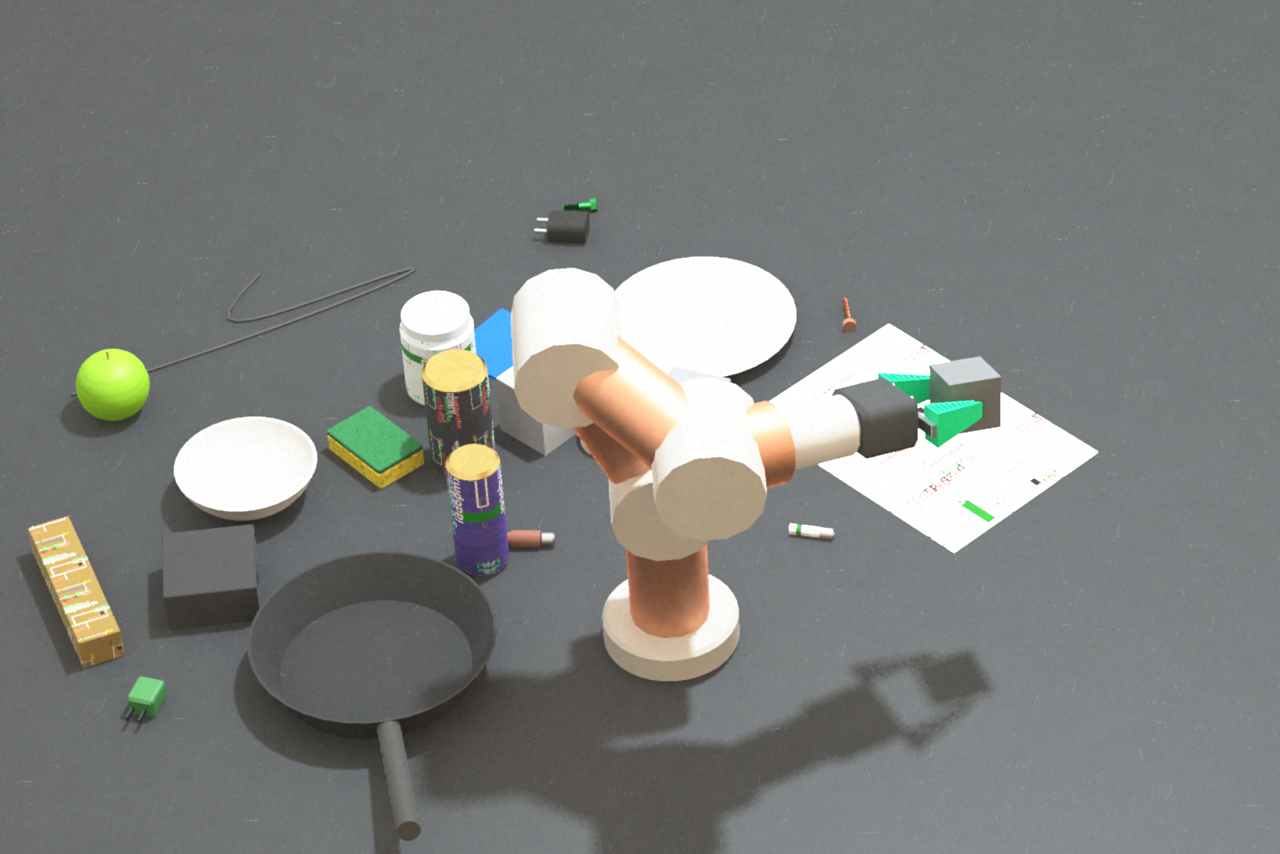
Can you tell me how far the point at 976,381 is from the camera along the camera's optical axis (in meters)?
3.819

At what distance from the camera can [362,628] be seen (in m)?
4.057

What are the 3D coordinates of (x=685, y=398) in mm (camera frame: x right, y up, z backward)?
(41, 26, -3733)

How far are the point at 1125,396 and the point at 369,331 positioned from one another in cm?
80.1

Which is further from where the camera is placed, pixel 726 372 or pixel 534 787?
pixel 726 372

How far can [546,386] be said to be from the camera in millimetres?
3748

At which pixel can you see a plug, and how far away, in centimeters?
(566, 226), 449.4 centimeters

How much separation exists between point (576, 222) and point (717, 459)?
34.30 inches

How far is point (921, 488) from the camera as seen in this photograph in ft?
13.705

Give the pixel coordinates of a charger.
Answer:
(146, 698)

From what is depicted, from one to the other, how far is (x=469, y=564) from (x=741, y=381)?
39.6 centimetres

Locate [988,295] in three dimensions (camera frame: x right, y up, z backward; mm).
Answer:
(369, 139, -4406)

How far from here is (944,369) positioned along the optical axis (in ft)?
12.613

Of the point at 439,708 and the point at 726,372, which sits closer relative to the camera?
the point at 439,708

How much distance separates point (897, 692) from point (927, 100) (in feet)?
3.121

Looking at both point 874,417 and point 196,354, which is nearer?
point 874,417

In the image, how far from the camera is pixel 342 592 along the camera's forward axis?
4.079m

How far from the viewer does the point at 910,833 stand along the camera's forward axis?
12.523ft

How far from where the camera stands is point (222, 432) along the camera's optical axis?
4245 millimetres
